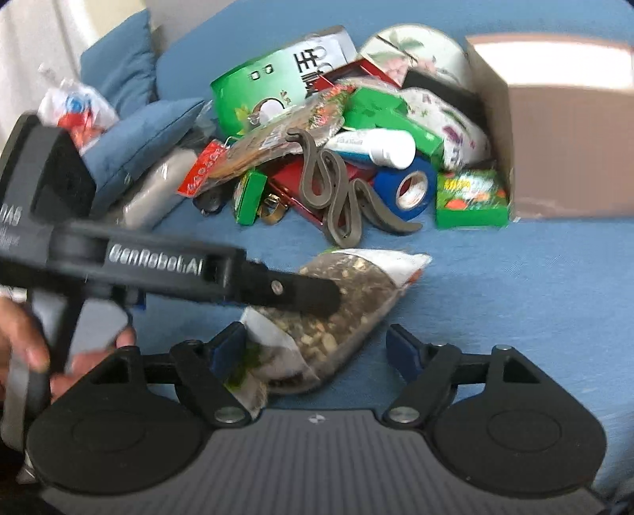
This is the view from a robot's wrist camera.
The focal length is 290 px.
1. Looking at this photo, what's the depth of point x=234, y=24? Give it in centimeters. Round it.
Roughly 42 centimeters.
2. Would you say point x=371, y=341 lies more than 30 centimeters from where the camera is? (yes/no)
no
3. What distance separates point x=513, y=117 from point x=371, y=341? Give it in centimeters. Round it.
It's about 17 centimeters.
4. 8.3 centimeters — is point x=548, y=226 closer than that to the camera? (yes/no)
no
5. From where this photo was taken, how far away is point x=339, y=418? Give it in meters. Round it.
Approximately 0.06 meters.
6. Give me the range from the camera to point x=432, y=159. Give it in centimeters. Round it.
Maybe 22 centimeters.
